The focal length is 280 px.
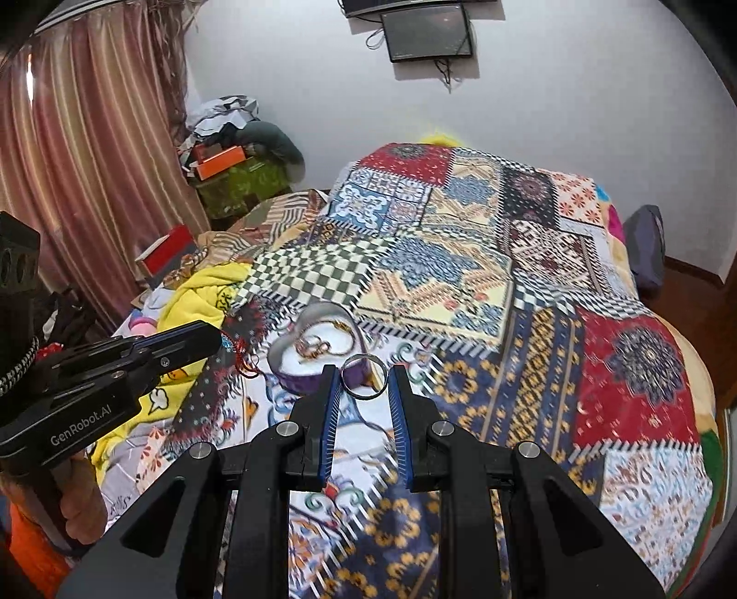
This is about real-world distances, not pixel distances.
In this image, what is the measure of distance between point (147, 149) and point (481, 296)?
6.579 feet

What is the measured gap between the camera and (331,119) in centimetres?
137.3

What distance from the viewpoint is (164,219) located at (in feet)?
4.828

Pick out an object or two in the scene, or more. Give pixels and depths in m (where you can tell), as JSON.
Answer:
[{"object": "silver ring", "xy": [363, 376]}, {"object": "purple heart-shaped box", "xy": [318, 355], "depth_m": 0.278}, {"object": "patchwork quilt", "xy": [460, 276], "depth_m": 0.321}]

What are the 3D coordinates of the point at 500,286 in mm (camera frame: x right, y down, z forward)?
(169, -22, 310)

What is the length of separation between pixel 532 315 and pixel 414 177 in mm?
522

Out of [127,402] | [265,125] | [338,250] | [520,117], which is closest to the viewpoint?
[127,402]

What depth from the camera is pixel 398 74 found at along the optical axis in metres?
1.060

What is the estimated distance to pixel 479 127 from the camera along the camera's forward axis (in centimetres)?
111.0

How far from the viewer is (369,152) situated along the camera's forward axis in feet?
4.786

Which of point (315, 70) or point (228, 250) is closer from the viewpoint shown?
point (228, 250)

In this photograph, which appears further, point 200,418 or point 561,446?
point 200,418

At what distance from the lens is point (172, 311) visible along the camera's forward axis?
0.511 meters

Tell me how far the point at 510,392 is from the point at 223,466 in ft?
0.817

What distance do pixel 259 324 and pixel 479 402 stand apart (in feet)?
0.927

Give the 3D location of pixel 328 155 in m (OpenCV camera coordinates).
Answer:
(-0.185, -0.906, 1.562)

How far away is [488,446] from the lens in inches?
2.76

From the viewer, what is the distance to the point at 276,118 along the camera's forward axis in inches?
57.65
